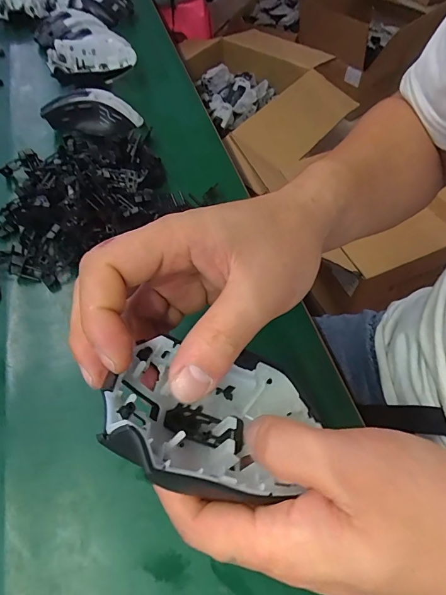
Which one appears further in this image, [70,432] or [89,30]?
[89,30]

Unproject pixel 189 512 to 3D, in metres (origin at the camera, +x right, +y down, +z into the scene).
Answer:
(-0.015, 0.095, 0.171)

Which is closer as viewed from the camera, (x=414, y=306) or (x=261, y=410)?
(x=261, y=410)

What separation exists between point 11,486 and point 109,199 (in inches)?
9.84

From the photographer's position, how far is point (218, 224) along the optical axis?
0.633 ft

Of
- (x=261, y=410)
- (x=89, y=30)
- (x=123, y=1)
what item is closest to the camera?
(x=261, y=410)

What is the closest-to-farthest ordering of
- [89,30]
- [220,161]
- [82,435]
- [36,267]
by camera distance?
[82,435], [36,267], [220,161], [89,30]

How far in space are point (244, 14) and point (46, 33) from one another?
1323 millimetres

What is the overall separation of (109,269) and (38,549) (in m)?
0.190

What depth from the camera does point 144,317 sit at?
8.70 inches

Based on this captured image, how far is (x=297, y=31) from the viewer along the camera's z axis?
1.527 metres

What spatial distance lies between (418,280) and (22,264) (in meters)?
0.738

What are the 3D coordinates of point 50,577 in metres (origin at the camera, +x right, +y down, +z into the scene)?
(-0.103, 0.166, 0.231)

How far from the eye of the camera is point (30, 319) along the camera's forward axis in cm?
32.8

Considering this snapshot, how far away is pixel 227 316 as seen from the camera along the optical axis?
0.592 feet

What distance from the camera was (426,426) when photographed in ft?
0.994

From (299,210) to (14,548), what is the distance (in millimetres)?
265

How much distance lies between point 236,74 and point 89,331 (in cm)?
123.6

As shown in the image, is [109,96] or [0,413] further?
[109,96]

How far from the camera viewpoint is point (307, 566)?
0.487 feet

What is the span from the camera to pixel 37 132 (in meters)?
0.497

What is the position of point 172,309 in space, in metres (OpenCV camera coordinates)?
(-0.031, 0.008, 0.239)

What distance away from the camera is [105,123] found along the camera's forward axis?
44.7 cm
